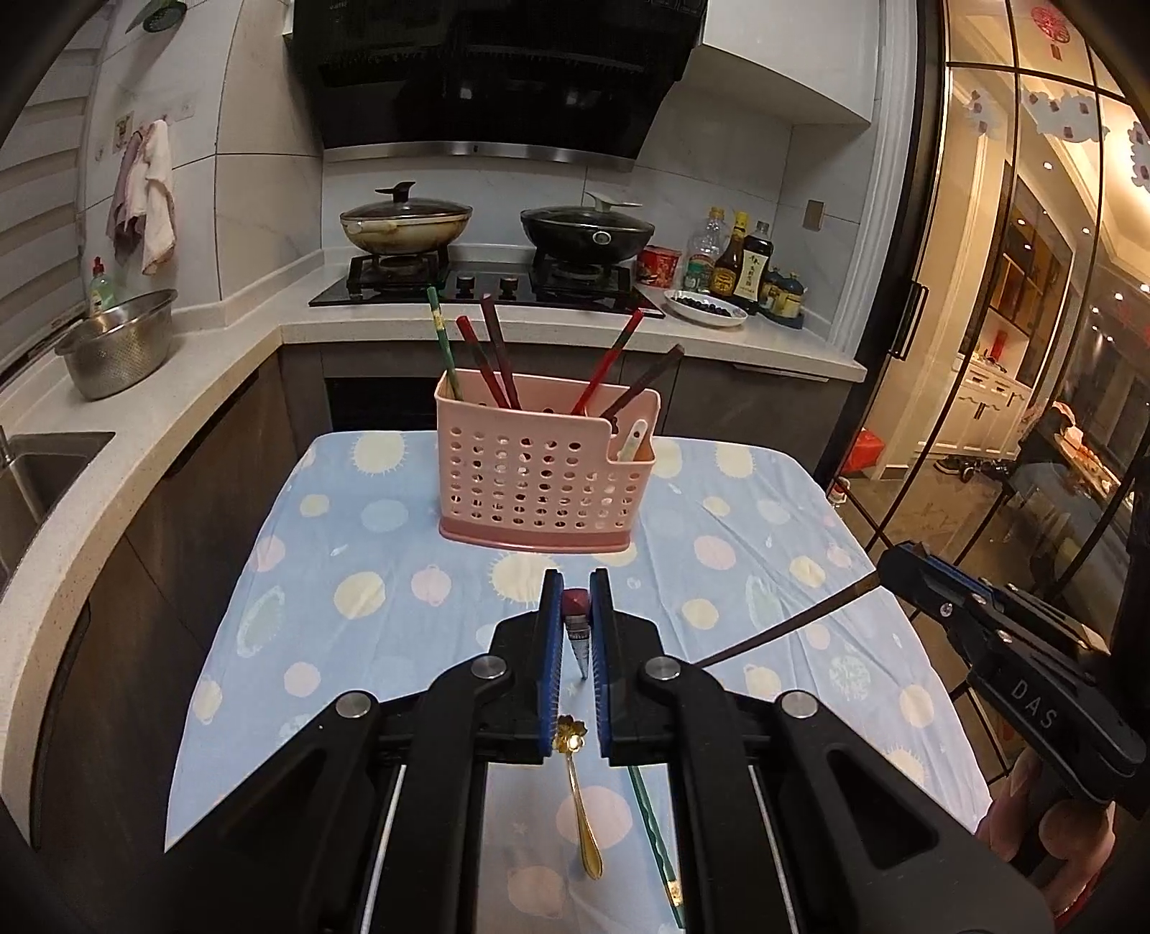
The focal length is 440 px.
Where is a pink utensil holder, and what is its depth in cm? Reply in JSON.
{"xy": [532, 478], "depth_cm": 36.0}
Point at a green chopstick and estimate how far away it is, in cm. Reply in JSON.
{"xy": [433, 293], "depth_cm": 33.8}
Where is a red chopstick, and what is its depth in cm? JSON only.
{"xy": [465, 322], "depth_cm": 27.5}
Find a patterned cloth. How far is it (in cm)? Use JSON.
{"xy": [349, 595], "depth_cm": 32.3}
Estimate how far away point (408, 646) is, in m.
0.30
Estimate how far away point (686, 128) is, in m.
1.02
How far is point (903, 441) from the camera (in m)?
1.97
